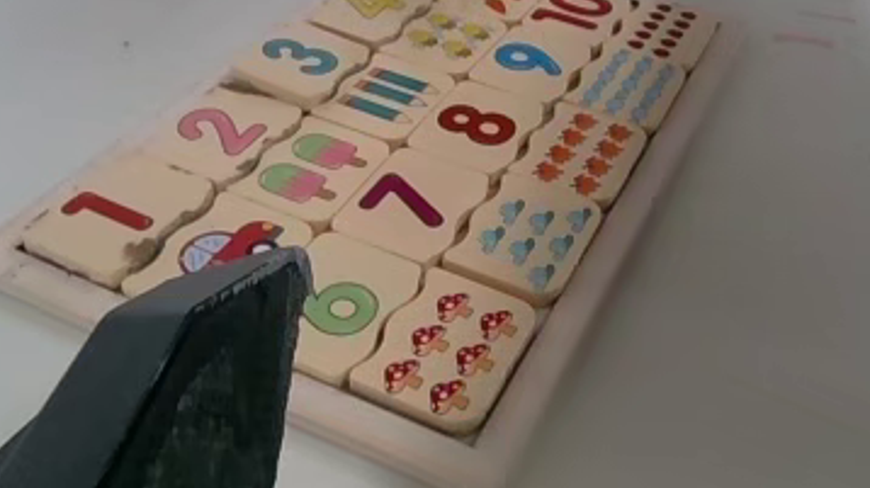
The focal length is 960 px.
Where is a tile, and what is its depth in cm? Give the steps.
Position in the image: (450, 353)
Edge pixels: (390, 320), (503, 382)
Apparent size = √((503 − 390)² + (382 − 320)²) = 129 px
Physical size ≈ 2.8 cm
Distance = focal length × physical size ÷ apparent size = 960 × 2.8 ÷ 129 = 20.8 cm
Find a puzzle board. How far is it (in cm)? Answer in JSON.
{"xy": [465, 142], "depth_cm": 25.2}
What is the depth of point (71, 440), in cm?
6.2
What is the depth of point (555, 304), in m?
0.214
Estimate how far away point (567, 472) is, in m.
0.183
